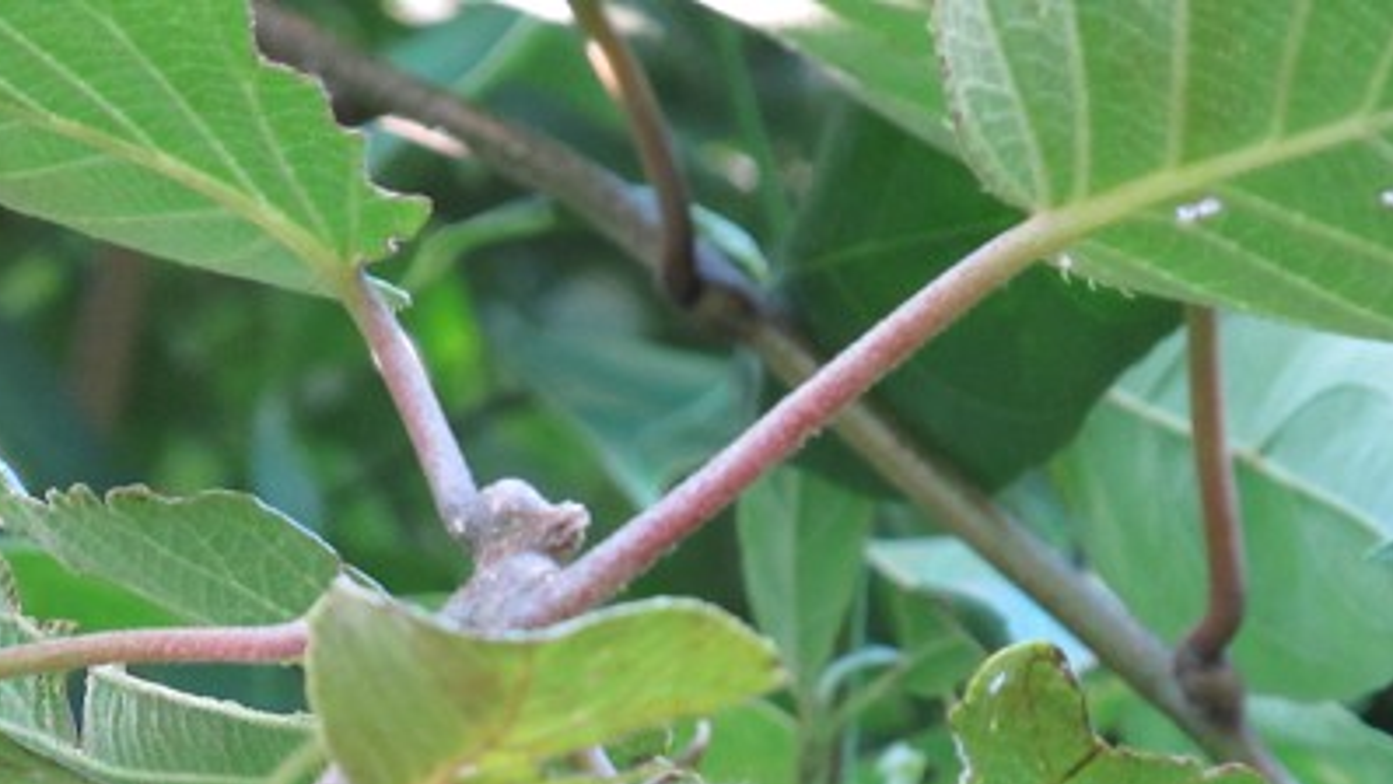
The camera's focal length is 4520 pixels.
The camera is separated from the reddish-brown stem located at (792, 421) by 48 cm.
